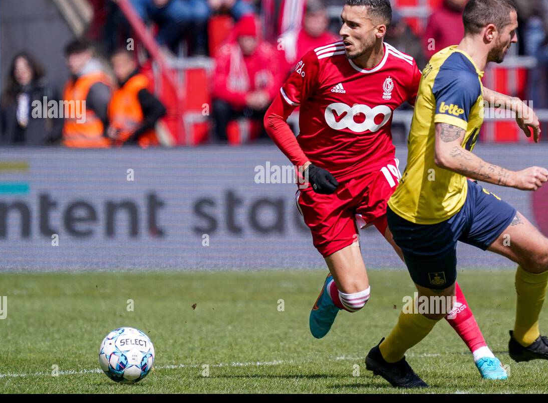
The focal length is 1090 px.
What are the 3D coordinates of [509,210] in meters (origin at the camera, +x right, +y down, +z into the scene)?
(1.37, 0.05, 6.37)

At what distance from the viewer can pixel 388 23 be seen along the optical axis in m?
7.10

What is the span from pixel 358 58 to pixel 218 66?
772cm

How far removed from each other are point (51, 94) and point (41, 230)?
2450 millimetres

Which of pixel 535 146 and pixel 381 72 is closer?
pixel 381 72

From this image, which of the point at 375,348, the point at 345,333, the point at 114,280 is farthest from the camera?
the point at 114,280

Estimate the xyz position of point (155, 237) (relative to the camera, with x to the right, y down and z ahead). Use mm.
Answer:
(-1423, 427, 13113)

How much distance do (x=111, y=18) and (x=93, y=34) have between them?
510mm

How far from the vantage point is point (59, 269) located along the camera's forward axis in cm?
1305

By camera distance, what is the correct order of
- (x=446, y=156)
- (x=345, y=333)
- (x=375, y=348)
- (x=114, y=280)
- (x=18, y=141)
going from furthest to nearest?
(x=18, y=141) → (x=114, y=280) → (x=345, y=333) → (x=375, y=348) → (x=446, y=156)

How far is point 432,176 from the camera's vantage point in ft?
19.9

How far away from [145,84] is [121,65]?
402 mm

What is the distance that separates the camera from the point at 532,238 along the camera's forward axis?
631 cm

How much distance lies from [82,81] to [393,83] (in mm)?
8282

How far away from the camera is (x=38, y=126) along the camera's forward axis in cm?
1468

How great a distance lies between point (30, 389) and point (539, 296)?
122 inches

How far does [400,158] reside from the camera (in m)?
13.1

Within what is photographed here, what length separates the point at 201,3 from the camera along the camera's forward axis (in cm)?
1555

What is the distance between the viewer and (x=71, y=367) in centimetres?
735

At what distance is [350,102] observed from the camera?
7.24 m

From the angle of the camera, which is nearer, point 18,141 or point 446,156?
point 446,156

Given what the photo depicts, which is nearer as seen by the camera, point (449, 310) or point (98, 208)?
point (449, 310)
